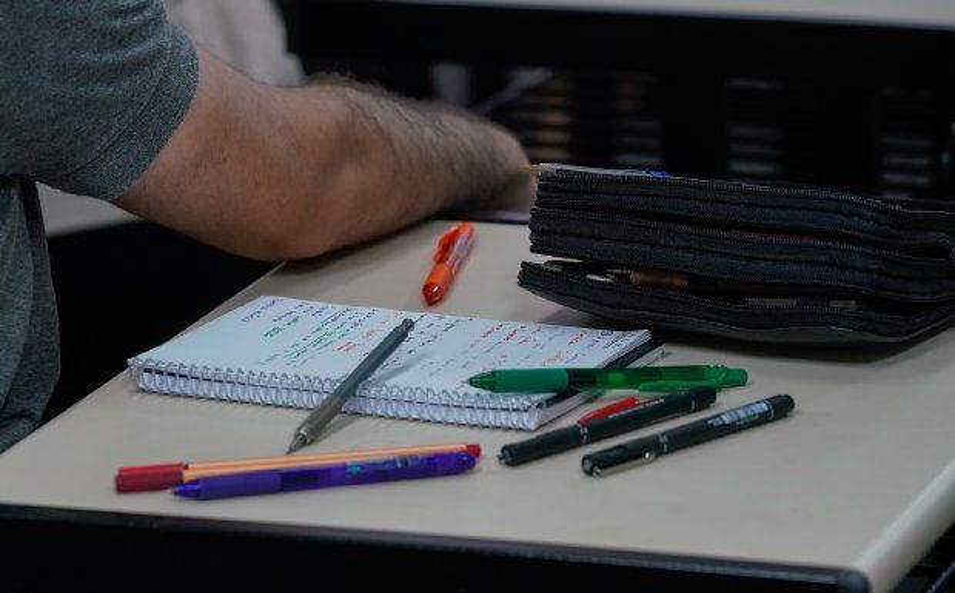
For a two-finger grasp, how wide is the red pen at (447,261)?
1.5 cm
Would you mind estimating how wide the black pen at (686,436) is?
0.9 cm
depth from camera for the red pen at (447,261)
135.5 cm
What is the true length of the blue pen at (327,476), not its size in pixels?
13.0 cm
Which is physically bigger? the green pen at (607,378) or the spiral notebook at (401,384)
the spiral notebook
Between the spiral notebook at (401,384) and the blue pen at (327,476), what's the distance?
10.3 cm
